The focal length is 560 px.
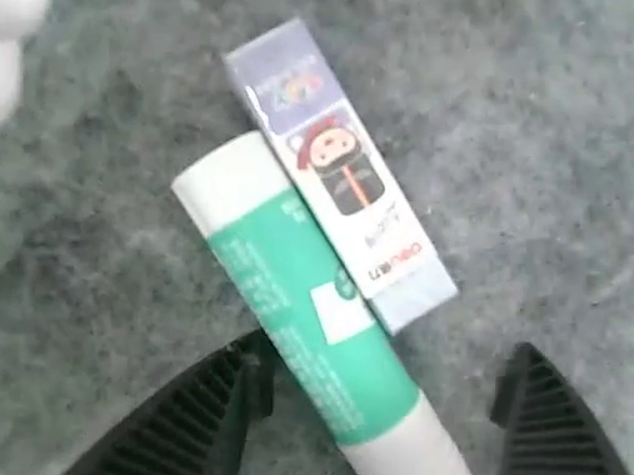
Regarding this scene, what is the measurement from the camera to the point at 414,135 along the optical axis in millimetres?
123

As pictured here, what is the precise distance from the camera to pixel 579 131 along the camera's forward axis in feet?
0.420

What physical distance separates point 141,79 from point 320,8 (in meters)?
0.040

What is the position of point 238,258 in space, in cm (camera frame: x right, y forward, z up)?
(-1.5, 10.6, -0.4)

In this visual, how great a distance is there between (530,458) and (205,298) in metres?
0.068

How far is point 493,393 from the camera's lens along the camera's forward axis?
0.125 metres

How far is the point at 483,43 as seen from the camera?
0.411 ft

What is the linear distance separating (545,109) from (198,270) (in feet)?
0.276

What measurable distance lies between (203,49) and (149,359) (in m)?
0.065

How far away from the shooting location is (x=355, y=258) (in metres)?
0.108

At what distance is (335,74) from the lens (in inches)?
4.76

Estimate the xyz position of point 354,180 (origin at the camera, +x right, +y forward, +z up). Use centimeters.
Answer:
(0.7, 10.9, 1.1)

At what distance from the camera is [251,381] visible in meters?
0.111

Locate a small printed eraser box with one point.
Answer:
(337, 175)

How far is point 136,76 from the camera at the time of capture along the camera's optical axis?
0.116m
